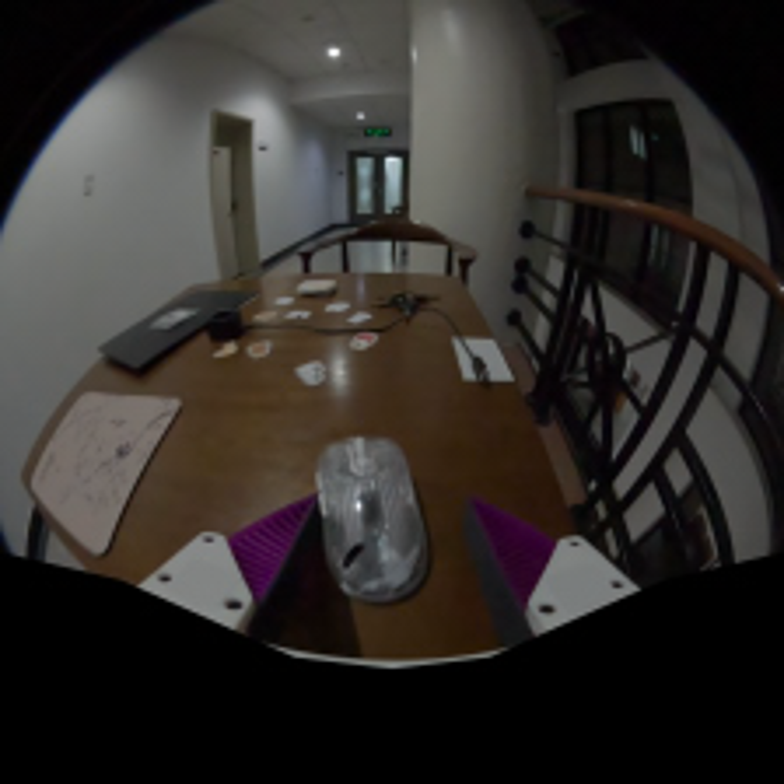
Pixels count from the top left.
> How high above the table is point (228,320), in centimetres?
2.9 cm
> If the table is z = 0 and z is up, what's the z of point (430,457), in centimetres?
0.0 cm
